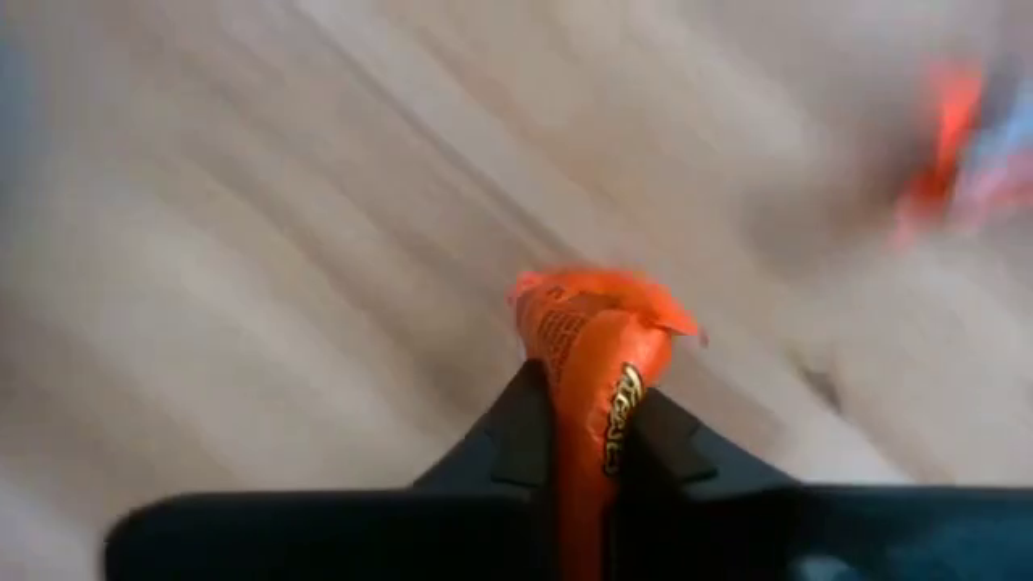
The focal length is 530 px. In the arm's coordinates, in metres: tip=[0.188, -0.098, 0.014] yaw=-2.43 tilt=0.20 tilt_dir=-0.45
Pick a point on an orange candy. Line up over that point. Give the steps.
Orange candy: at (591, 368)
Going straight down, the gripper lands at: (576, 381)
Gap right in the image: about 0.002 m
Gap up in the image: about 0.010 m
Image right, in the arm's axes = (cos(yaw), sin(yaw)) = (cos(-2.43), sin(-2.43)) = (-0.757, -0.653)
Image up, in the arm's axes = (-sin(yaw), cos(yaw)) = (0.653, -0.757)
Move = gap right * image right + gap up * image up = 0.002 * (-0.757, -0.653) + 0.010 * (0.653, -0.757) = (0.005, -0.009) m
New position = tip + move = (0.188, -0.098) + (0.005, -0.009) = (0.193, -0.107) m
Length of the move = sqrt(0.005^2 + (-0.009)^2) = 0.010 m
Already lined up (within 0.02 m)? 0.010 < 0.02, so yes
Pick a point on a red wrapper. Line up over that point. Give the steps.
Red wrapper: at (945, 123)
Going straight down, the gripper lands at: (576, 381)
Gap right in the image: about 0.089 m
Gap up in the image: about 0.055 m
Image right, in the arm's axes = (cos(yaw), sin(yaw)) = (cos(-2.43), sin(-2.43)) = (-0.757, -0.653)
Image up, in the arm's axes = (-sin(yaw), cos(yaw)) = (0.653, -0.757)
Move = gap right * image right + gap up * image up = 0.089 * (-0.757, -0.653) + 0.055 * (0.653, -0.757) = (-0.031, -0.100) m
New position = tip + move = (0.188, -0.098) + (-0.031, -0.100) = (0.157, -0.198) m
Length of the move = sqrt((-0.031)^2 + (-0.100)^2) = 0.105 m
Already lined up (within 0.02 m)? 0.105 >= 0.02, so no
